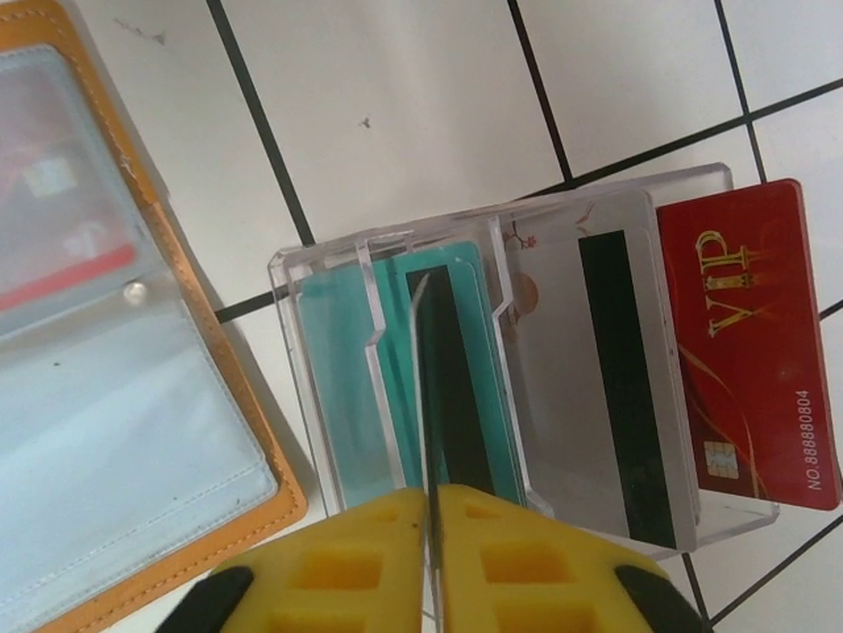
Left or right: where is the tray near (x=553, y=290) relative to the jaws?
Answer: Right.
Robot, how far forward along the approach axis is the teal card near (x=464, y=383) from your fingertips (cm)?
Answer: 4.6 centimeters.
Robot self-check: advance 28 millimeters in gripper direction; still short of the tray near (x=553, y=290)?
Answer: Yes.
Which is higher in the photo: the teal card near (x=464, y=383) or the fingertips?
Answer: The teal card near (x=464, y=383).
